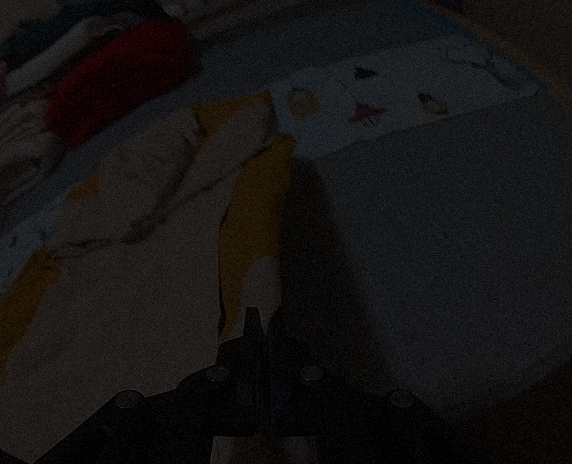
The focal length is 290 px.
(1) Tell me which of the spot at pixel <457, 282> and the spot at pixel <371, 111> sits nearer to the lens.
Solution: The spot at pixel <457, 282>
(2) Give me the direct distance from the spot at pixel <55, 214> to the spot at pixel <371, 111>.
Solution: 0.875 metres
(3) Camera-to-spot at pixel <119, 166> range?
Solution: 0.528 metres
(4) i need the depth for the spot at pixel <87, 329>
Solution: 0.387 metres
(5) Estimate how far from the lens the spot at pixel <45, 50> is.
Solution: 0.665 metres
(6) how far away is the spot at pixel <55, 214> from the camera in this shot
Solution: 0.675 metres
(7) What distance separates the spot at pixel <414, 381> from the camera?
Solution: 0.252 metres
